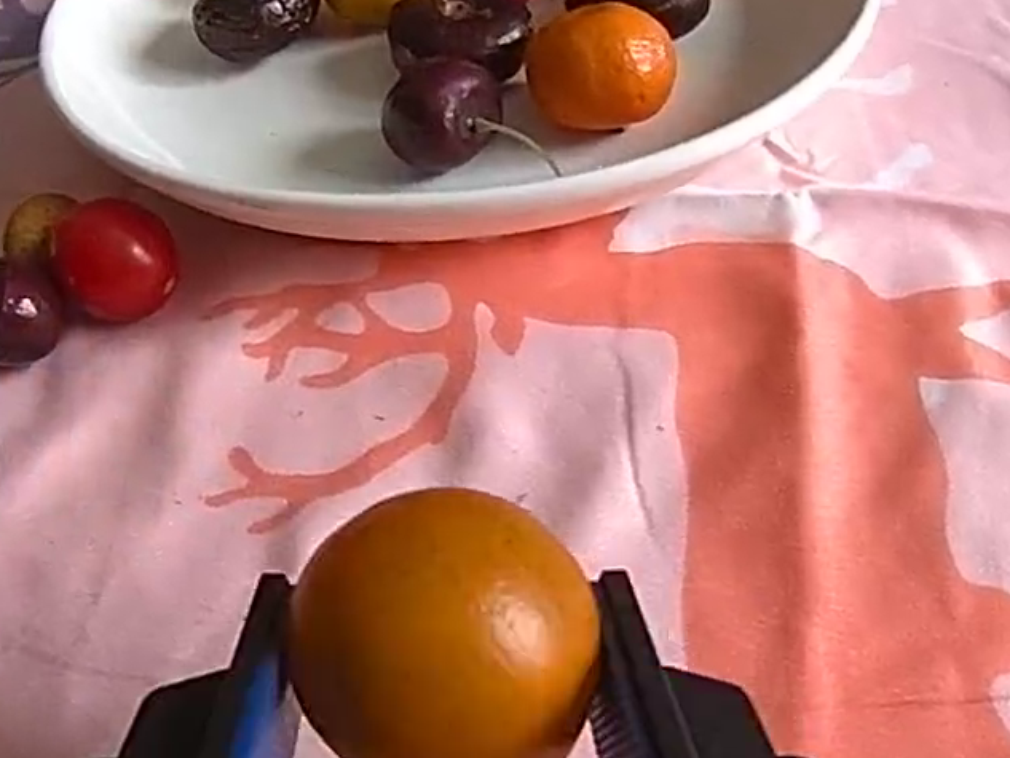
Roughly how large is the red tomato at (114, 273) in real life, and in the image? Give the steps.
Actual size ~ 3.0 cm
Opposite edges: (114, 200), (114, 323)
Size in pixels = 323 - 200 = 123 px
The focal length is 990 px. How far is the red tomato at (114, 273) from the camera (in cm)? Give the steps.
Depth = focal length * actual size / size in pixels = 990 * 3.0 / 123 = 24.1 cm
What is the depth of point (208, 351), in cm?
22.4
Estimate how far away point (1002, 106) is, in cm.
24.6
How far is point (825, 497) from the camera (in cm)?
18.0
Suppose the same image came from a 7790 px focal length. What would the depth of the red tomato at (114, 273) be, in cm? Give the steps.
Depth = focal length * actual size / size in pixels = 7790 * 3.0 / 123 = 190.0 cm
